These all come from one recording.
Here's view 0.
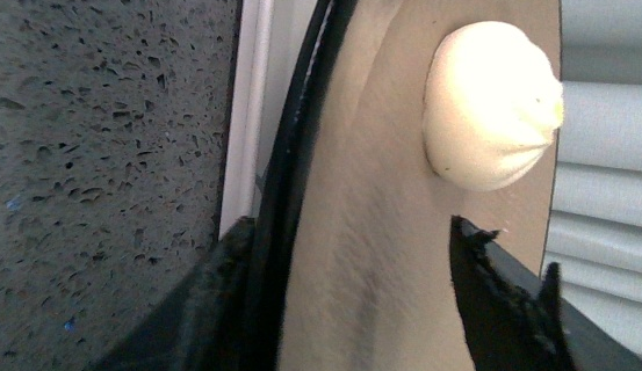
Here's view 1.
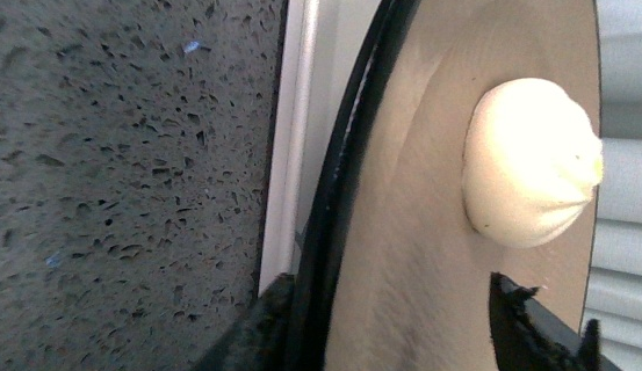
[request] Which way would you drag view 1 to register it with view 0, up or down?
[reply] Up.
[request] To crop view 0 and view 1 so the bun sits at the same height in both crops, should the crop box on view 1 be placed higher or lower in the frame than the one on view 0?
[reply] Lower.
